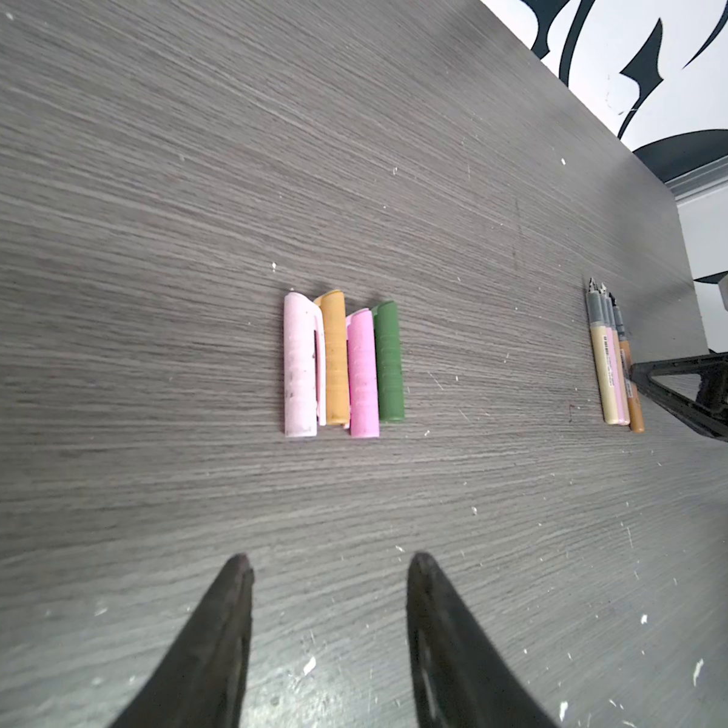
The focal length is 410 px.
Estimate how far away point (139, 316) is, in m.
0.15
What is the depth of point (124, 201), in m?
0.15
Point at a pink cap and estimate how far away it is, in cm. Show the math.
Position in the image: (358, 322)
Opposite edges: (358, 310), (364, 437)
Size in the image = sqrt((364 - 358)^2 + (437 - 310)^2) = 127 px
Physical size: about 5.7 cm
Depth = focal length * physical size / size in the image = 410 * 5.7 / 127 = 18.4 cm
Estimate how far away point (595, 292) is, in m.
0.38
